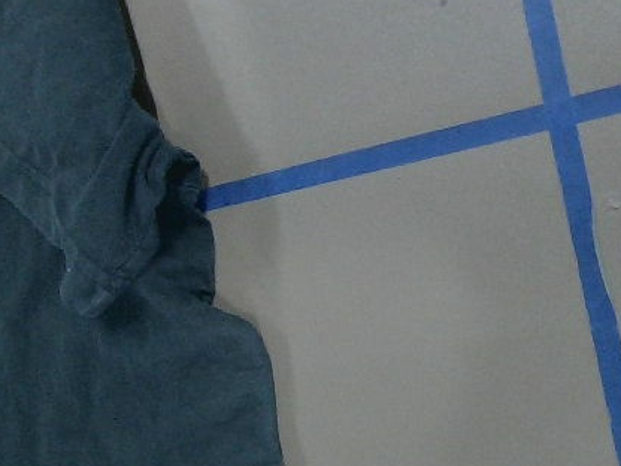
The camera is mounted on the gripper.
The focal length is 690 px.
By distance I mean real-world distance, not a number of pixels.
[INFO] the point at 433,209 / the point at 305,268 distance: 5.9 cm
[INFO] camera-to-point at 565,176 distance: 24.7 cm
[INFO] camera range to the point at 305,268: 28.6 cm
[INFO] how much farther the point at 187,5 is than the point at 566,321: 5.1 cm
